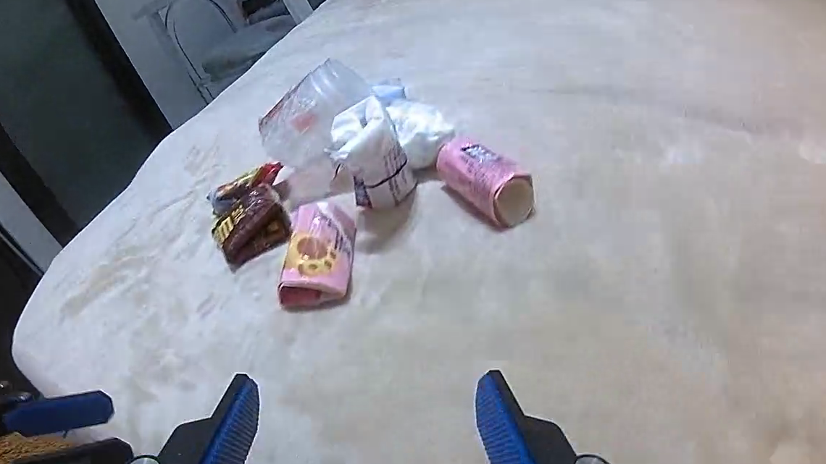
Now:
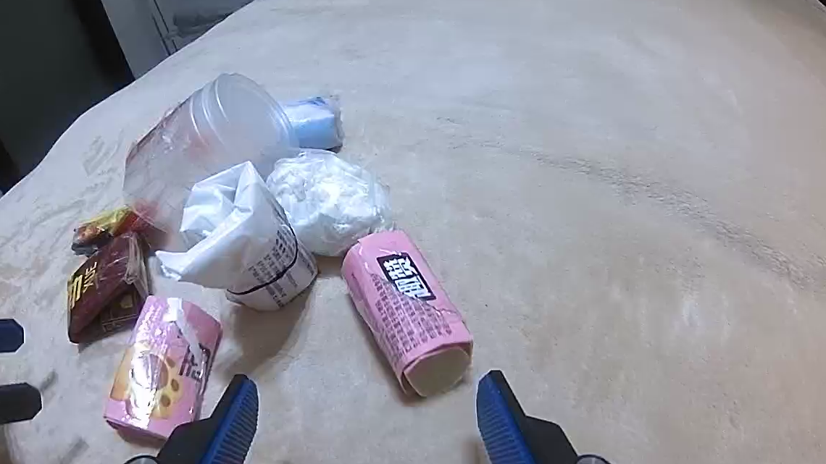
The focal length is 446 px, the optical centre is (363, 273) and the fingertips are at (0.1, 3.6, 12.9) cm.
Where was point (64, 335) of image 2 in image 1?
[214, 267]
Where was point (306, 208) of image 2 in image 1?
[404, 133]
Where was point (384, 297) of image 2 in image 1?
[471, 164]
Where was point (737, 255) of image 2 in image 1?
[702, 121]
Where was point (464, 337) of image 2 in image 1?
[525, 173]
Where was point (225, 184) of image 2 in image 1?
[357, 113]
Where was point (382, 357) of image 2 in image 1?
[476, 211]
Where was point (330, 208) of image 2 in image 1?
[422, 129]
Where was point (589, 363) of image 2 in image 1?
[609, 189]
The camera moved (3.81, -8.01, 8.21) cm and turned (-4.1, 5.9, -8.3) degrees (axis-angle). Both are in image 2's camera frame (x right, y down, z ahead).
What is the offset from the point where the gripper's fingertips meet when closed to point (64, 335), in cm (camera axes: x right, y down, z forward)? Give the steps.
Same point in image 1: (214, 267)
Lens distortion: too large to triangulate
Depth ≈ 21.7 cm
Right of the camera ≈ -17.6 cm
Down from the camera ≈ 3.7 cm
From the fingertips = (right, down, depth) − fingertips = (-17.6, 3.7, 21.7) − (0.1, 3.6, 12.9) = (-17.7, 0.1, 8.8) cm
If I closed now, would that point be between the fingertips? no
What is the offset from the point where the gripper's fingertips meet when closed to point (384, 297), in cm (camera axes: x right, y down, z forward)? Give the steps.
Same point in image 1: (471, 164)
Lens distortion: small
With the camera's turn undone = (471, 164) rotated by (4.1, -5.9, 8.3) degrees = (442, 146)
Parallax in y = 146 − 297 = -151 px
Pixels from centre = 146 − 273 = -127 px
Depth = (focal length × move down − pixels from centre × move ahead) / parallax = (446 × (-8.01) − (-127) × 8.21) / (-151) = (-3572.46 − (-1042.67)) / (-151) = -2529.79 / (-151) = 16.8 cm
Right of the camera = (x − centre x) × depth / focal length = (384 − 363) × 16.8 / 446 = 0.8 cm
Down from the camera = (y − centre y) × depth / focal length = (297 − 273) × 16.8 / 446 = 0.9 cm
From the fingertips = (right, down, depth) − fingertips = (0.8, 0.9, 16.8) − (0.1, 3.6, 12.9) = (0.7, -2.7, 3.9) cm
If I closed now, would that point be between the fingertips? no
